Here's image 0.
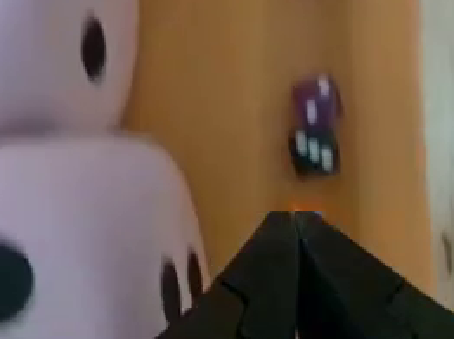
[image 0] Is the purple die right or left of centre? right
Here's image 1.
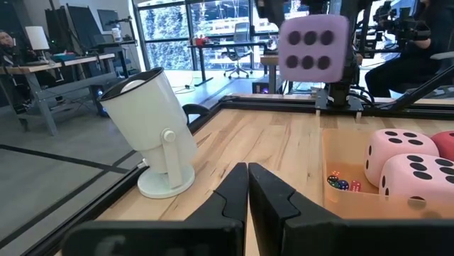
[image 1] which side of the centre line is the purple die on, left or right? right
